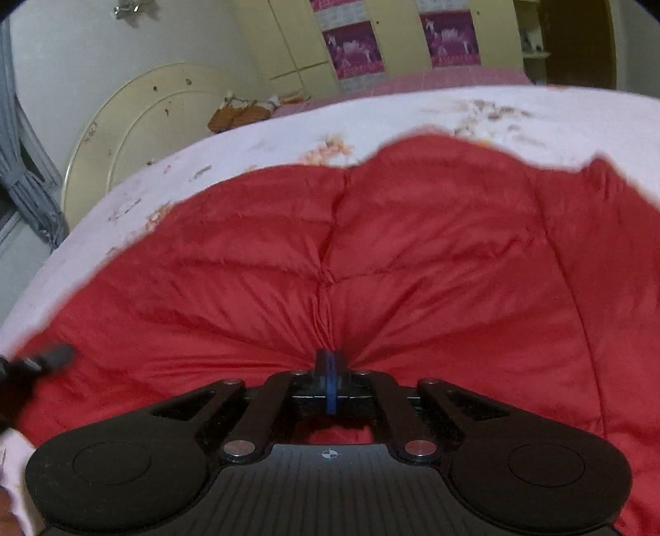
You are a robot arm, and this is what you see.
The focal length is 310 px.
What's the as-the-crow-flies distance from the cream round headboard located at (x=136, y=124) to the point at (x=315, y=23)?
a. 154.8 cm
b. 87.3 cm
a
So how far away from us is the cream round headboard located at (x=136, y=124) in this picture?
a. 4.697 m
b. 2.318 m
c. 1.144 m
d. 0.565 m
c
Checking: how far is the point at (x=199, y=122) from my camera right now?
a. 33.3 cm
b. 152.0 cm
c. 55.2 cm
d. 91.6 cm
b
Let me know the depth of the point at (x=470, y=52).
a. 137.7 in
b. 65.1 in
b
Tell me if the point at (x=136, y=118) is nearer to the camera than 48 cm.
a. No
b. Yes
a
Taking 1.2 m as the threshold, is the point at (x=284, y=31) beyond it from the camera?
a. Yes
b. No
a
